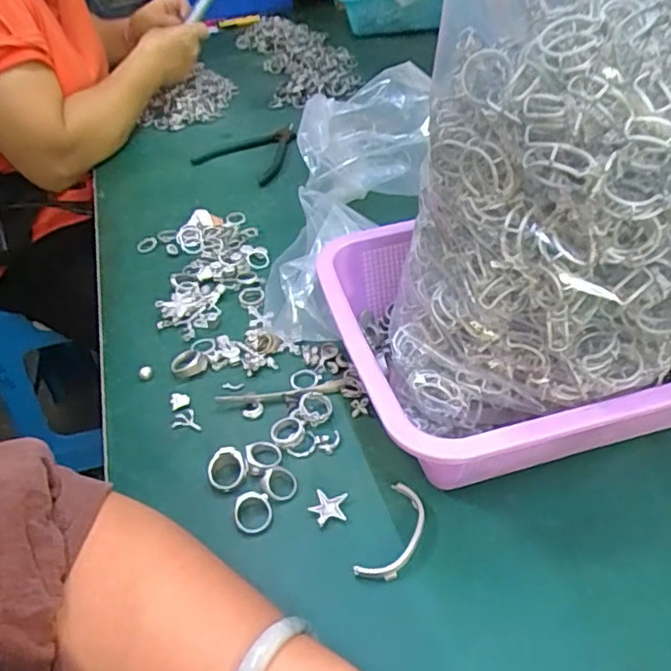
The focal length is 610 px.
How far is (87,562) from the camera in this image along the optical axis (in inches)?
11.24

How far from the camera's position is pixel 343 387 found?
453 millimetres

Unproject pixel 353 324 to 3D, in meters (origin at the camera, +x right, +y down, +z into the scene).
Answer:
(0.011, -0.007, 0.389)

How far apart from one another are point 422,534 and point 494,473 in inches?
2.31

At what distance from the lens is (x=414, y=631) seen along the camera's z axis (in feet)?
1.069

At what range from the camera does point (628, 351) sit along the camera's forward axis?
0.338 metres

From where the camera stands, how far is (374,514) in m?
0.382

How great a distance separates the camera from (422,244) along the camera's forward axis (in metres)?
0.370

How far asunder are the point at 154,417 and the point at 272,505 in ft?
0.395

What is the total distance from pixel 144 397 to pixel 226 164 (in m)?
0.375

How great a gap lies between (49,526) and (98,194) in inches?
20.45

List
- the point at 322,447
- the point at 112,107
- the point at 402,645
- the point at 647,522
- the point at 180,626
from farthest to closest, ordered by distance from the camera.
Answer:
the point at 112,107, the point at 322,447, the point at 647,522, the point at 402,645, the point at 180,626

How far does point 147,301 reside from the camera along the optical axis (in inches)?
21.59

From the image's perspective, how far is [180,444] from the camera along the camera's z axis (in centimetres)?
43.2

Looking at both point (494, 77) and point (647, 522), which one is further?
point (647, 522)

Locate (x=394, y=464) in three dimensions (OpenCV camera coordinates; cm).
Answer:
(3.9, 8.5, 40.7)

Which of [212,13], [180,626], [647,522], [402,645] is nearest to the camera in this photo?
[180,626]

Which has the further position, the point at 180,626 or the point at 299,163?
the point at 299,163

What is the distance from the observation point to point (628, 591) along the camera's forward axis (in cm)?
33.6

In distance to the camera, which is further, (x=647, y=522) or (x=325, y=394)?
(x=325, y=394)

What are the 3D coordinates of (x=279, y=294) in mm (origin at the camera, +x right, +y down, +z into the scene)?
(-48, -35, 522)

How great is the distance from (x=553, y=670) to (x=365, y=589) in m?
0.103

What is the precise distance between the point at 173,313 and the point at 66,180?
0.321 meters
